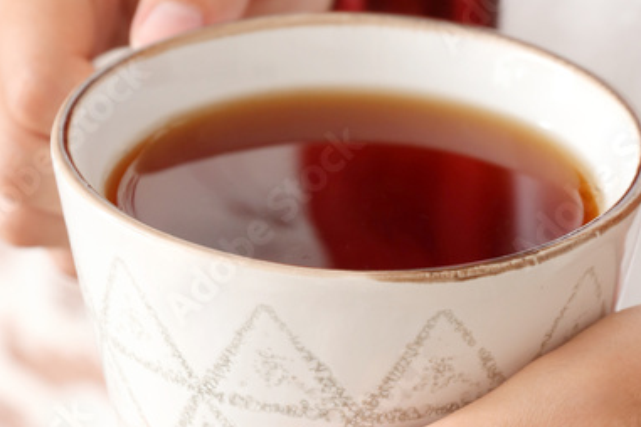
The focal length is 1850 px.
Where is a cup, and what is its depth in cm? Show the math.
Position in the image: (320, 330)
Opposite edges: (103, 365), (633, 113)
Span in pixels = √((633 − 103)² + (365 − 113)²) = 587 px
Real span ≈ 10.2 cm
Depth = focal length × real span ÷ span in pixels = 1850 × 10.2 ÷ 587 = 32.1 cm
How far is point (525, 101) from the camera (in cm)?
37.6
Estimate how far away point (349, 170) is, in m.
0.375
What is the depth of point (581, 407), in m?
0.324
